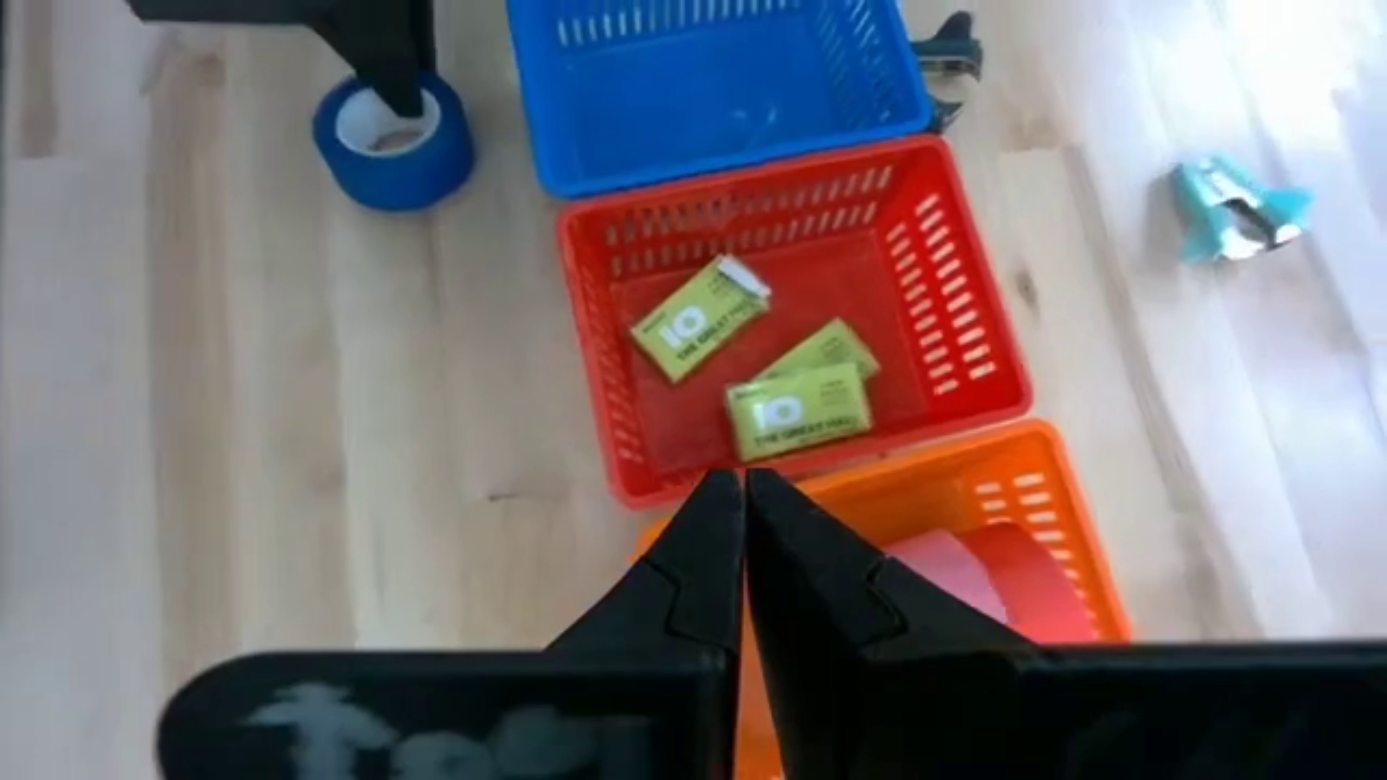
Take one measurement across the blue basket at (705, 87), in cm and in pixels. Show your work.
Actual size ≈ 15.2 cm
Opposite edges: (525, 103), (905, 34)
Size in pixels = √((905 − 525)² + (103 − 34)²) = 386 px
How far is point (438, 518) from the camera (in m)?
0.288
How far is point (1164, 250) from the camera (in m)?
0.328
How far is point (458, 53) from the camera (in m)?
0.334
